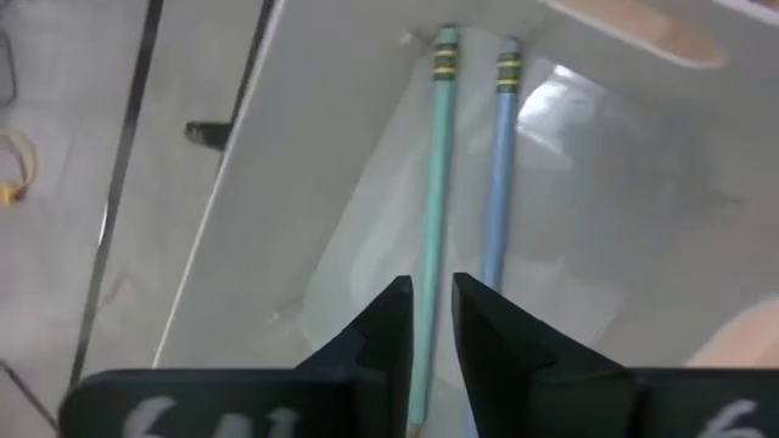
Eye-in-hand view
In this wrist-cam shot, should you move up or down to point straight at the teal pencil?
up

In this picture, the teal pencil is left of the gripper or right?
right

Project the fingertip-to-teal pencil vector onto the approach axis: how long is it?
around 7.6 centimeters

